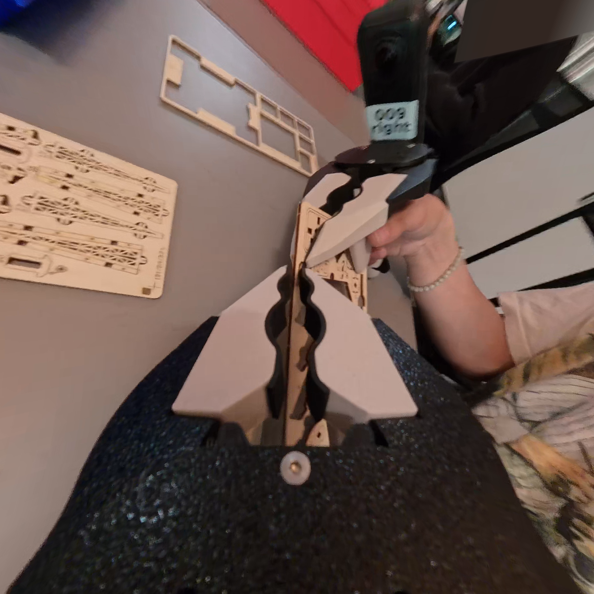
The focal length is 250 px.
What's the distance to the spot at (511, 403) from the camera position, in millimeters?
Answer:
approx. 287 millimeters
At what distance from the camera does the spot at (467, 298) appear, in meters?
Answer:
approx. 0.308 meters
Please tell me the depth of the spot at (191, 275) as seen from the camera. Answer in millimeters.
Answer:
approx. 163 millimeters
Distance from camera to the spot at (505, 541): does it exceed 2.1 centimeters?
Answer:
yep
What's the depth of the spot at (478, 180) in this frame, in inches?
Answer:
approx. 113.0 inches
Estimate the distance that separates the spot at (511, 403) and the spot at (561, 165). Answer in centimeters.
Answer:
approx. 319.2 centimeters
